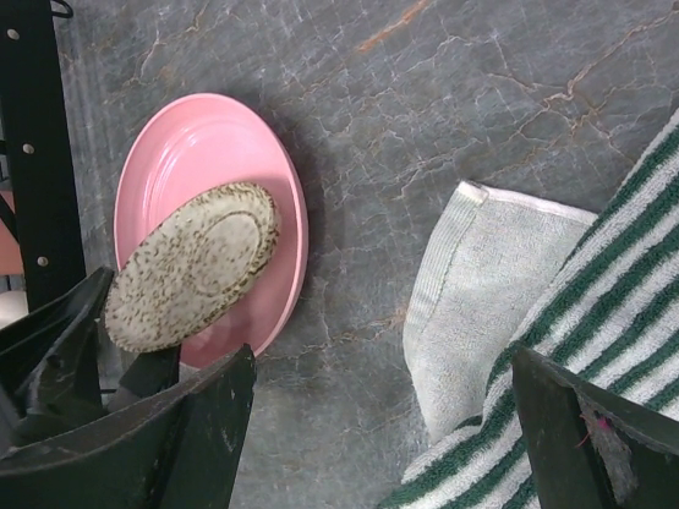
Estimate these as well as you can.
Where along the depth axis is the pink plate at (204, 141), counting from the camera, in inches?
14.1 inches

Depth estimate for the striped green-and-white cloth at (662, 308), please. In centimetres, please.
21.5 centimetres

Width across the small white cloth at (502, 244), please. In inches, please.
2.5 inches

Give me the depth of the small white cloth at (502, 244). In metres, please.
0.255 metres

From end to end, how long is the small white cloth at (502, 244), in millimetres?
120 millimetres

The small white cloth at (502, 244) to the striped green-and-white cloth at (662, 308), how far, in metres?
0.082 metres

